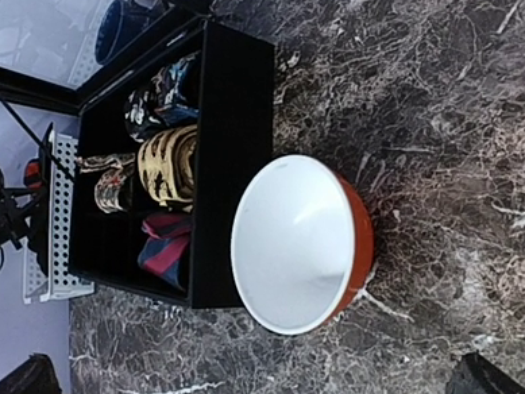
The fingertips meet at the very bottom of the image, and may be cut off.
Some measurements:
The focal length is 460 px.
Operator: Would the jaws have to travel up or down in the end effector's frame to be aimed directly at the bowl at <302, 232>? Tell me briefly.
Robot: It's down in the gripper's frame.
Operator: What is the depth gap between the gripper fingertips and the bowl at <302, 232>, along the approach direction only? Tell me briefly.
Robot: Still 22 centimeters.
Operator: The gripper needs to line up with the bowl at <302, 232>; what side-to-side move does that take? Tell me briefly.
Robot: Looks like 4 centimeters right.
